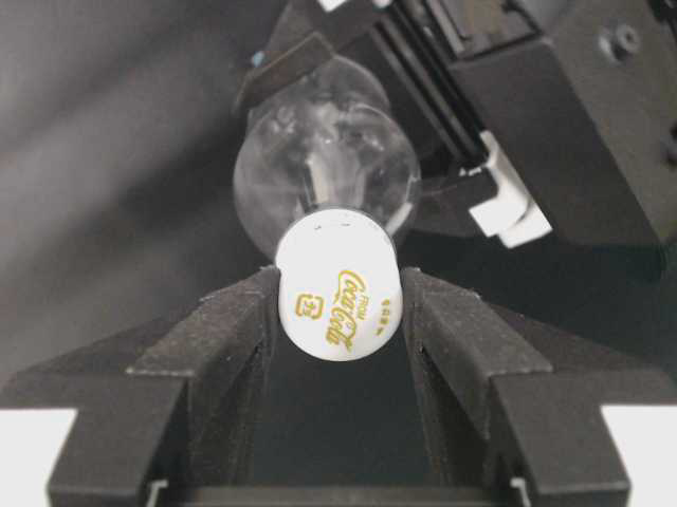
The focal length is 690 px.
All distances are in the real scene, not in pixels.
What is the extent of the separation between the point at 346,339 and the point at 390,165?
69mm

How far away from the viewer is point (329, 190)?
0.20 m

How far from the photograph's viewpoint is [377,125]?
0.21m

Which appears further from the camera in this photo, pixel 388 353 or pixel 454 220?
pixel 388 353

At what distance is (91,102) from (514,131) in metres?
0.24

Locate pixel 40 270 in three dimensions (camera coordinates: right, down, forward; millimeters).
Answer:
(-158, 4, 369)

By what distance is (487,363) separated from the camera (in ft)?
0.31

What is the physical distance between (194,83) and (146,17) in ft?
0.12

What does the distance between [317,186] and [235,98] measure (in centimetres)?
15.2

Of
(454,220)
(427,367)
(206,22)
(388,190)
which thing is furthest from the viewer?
(206,22)

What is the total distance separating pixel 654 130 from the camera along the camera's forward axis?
15.3 centimetres

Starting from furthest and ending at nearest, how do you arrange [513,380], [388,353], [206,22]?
1. [388,353]
2. [206,22]
3. [513,380]

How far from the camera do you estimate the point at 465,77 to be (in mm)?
164

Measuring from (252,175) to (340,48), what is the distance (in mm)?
61

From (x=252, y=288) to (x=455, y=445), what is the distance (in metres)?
0.05

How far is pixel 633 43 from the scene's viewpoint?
0.14 m

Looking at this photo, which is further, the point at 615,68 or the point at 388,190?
the point at 388,190

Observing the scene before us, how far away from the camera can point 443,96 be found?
0.813ft

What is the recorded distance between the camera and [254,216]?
0.721ft

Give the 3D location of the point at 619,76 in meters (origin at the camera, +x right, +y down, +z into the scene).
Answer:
(0.061, -0.040, 0.147)

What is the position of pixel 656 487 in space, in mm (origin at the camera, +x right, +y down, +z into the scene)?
(36, 25, 77)

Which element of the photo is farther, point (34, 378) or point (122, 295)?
point (122, 295)

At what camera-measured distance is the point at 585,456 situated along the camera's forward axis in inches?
3.04
